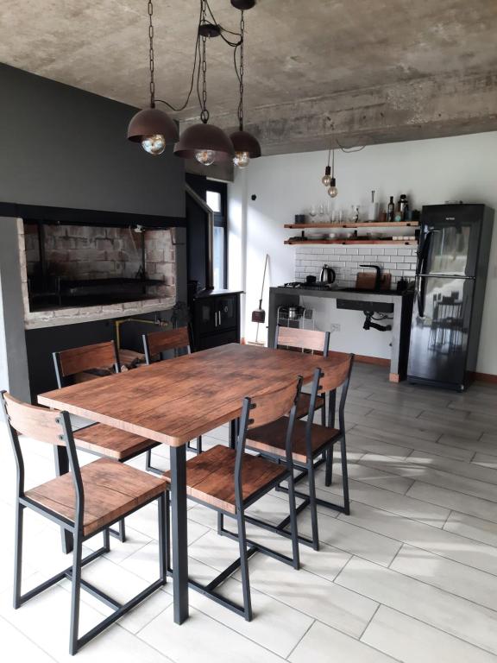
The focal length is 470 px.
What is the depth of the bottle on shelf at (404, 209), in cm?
529.7
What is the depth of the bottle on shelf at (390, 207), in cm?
538.3
